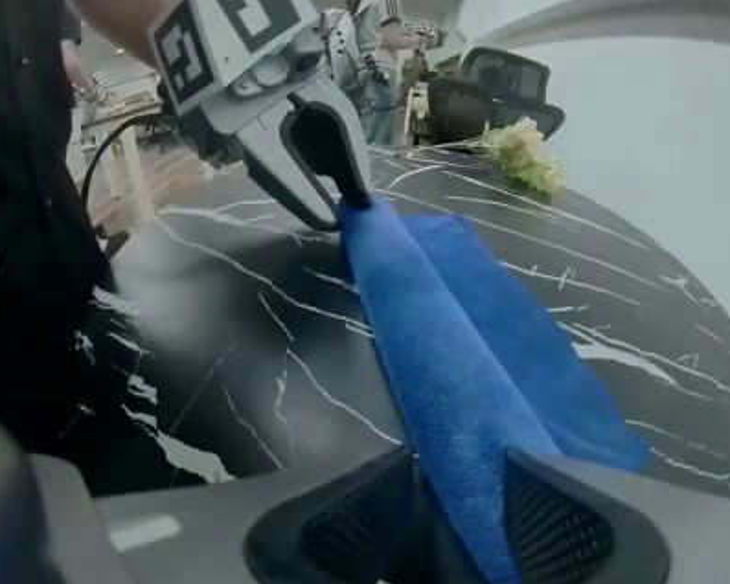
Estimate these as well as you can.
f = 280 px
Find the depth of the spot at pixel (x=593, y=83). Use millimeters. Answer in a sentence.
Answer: Along the camera's viewing axis, the spot at pixel (x=593, y=83) is 830mm out.
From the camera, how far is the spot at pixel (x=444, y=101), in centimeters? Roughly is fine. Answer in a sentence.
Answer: The spot at pixel (x=444, y=101) sits 88cm from the camera.
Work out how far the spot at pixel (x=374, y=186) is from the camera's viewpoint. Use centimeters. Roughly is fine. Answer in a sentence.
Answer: In camera coordinates, the spot at pixel (x=374, y=186) has a depth of 38cm.
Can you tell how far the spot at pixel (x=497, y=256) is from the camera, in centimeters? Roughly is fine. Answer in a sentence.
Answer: Looking through the camera, the spot at pixel (x=497, y=256) is about 25cm away.
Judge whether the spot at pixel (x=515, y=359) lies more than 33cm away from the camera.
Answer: no
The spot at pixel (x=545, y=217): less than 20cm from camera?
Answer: no
